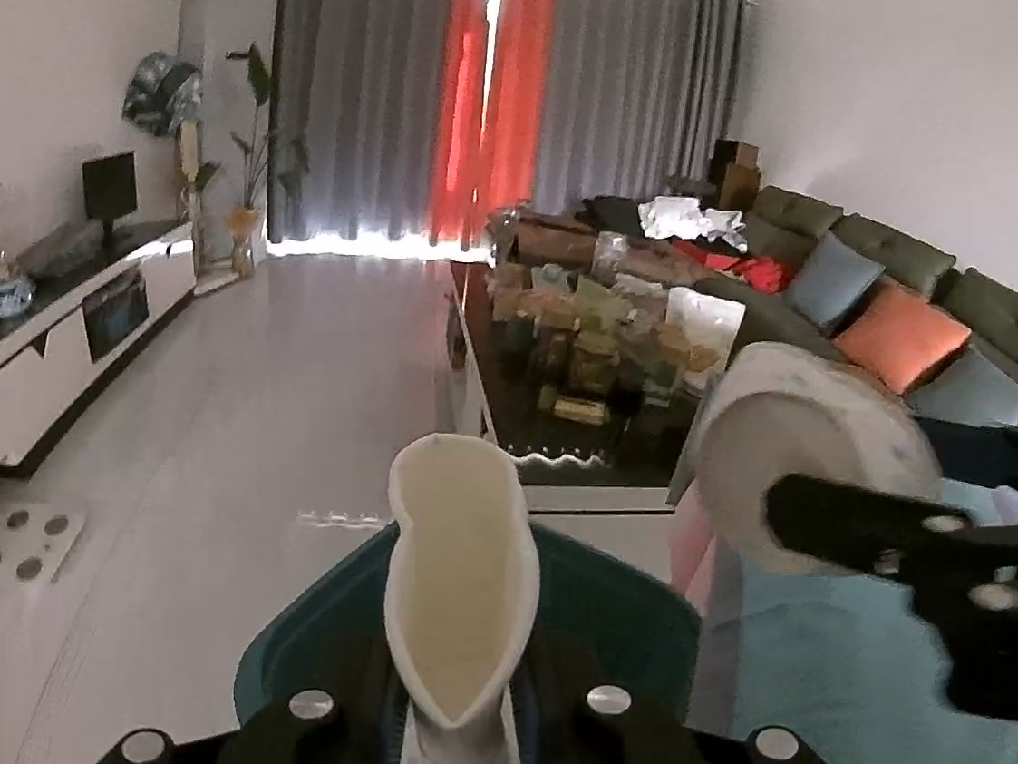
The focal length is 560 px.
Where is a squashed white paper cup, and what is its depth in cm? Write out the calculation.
Position in the image: (459, 592)
Opposite edges: (383, 613), (534, 619)
Apparent size = √((534 − 383)² + (619 − 613)²) = 151 px
Actual size ≈ 2.7 cm
Distance from the camera = focal length × actual size ÷ apparent size = 560 × 2.7 ÷ 151 = 10.0 cm
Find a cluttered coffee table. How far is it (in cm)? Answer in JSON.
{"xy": [594, 374], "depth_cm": 106.7}
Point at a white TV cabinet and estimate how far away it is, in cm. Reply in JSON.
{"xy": [24, 384], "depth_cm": 124.6}
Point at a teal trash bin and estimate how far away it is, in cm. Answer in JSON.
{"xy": [641, 607], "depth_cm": 29.5}
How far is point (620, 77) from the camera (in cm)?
292.6
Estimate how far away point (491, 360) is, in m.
1.206
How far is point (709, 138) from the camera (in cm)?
314.0
